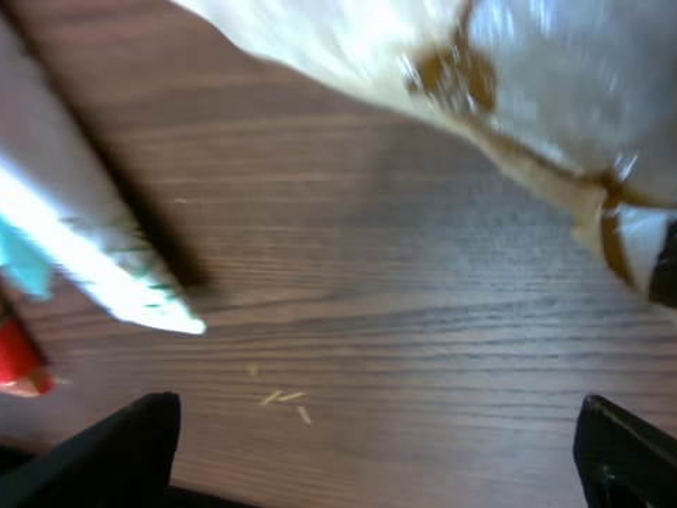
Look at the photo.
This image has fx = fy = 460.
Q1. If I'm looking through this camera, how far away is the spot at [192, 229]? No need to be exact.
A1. approximately 216 millimeters

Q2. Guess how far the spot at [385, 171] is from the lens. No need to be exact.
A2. approximately 164 millimeters

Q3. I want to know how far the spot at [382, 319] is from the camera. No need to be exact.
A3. approximately 203 millimeters

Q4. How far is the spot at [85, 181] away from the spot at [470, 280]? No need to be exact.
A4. approximately 163 millimeters

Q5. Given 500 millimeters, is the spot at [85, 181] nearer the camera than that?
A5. yes

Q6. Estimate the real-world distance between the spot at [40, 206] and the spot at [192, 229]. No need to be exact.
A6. approximately 58 millimeters

